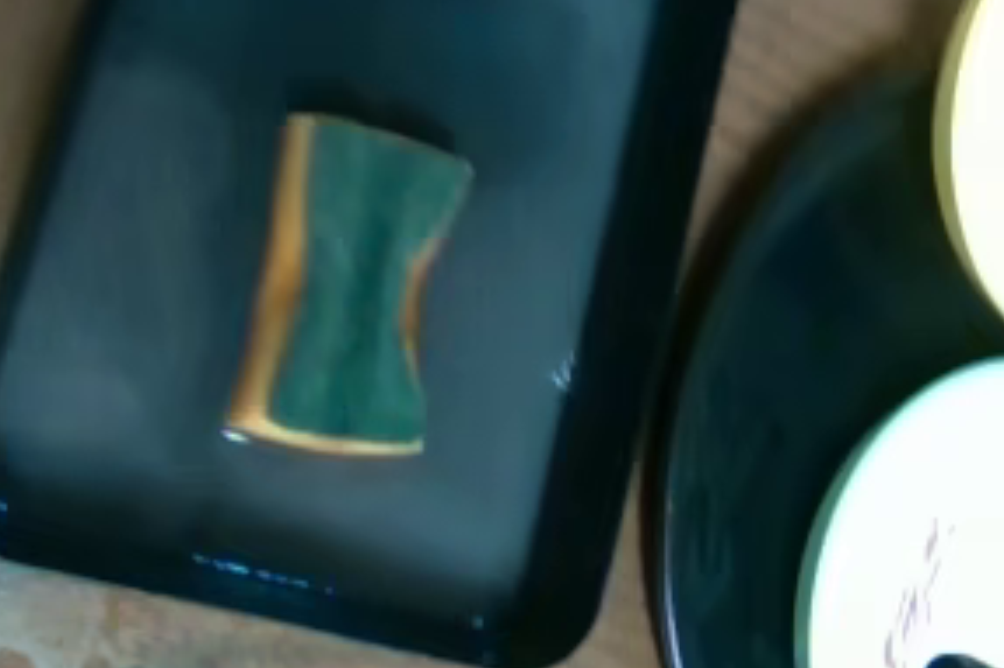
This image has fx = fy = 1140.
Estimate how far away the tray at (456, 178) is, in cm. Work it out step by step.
Real span ≈ 19.2 cm
Edge pixels: (66, 84), (685, 233)
Apparent span = sqrt((685 - 66)^2 + (233 - 84)^2) = 637 px
Depth = focal length * real span / apparent span = 1140 * 19.2 / 637 = 34.4 cm
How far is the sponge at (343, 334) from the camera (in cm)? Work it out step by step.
Real span ≈ 9.1 cm
Edge pixels: (322, 449), (383, 130)
Apparent span = sqrt((383 - 322)^2 + (449 - 130)^2) = 325 px
Depth = focal length * real span / apparent span = 1140 * 9.1 / 325 = 31.9 cm
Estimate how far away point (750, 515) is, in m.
0.386
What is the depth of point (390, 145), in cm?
32.4
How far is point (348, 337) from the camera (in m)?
0.316
